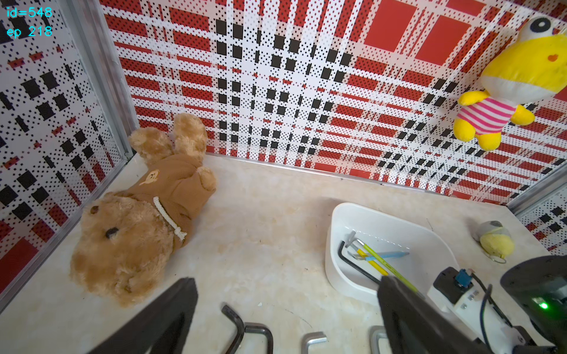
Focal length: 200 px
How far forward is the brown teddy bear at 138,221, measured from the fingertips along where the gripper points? Approx. 15.0cm.
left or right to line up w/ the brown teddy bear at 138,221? Left.
